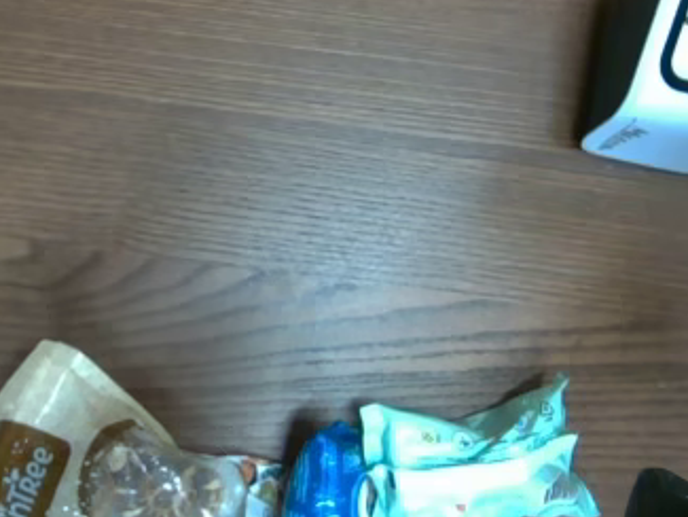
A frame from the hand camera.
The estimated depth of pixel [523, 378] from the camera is 16.6 inches.
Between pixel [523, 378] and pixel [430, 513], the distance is 4.0 inches.
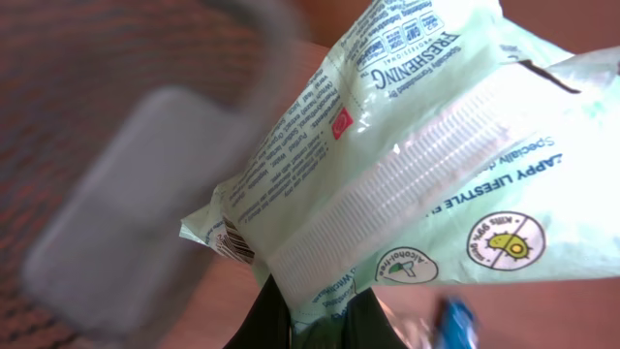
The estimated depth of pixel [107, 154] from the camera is 18.8 inches.
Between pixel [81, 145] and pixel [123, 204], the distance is 4.0 inches.
